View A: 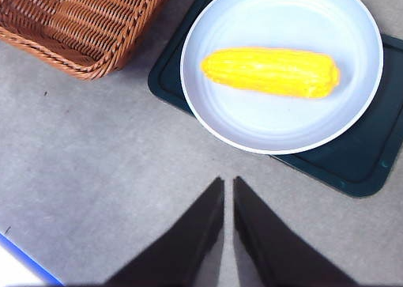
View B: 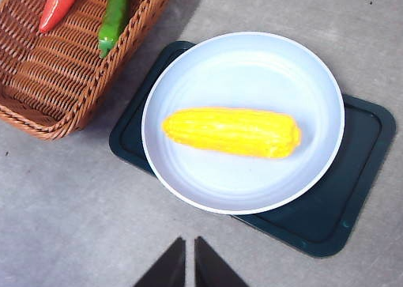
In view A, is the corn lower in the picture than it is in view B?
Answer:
no
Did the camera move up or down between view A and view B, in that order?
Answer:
up
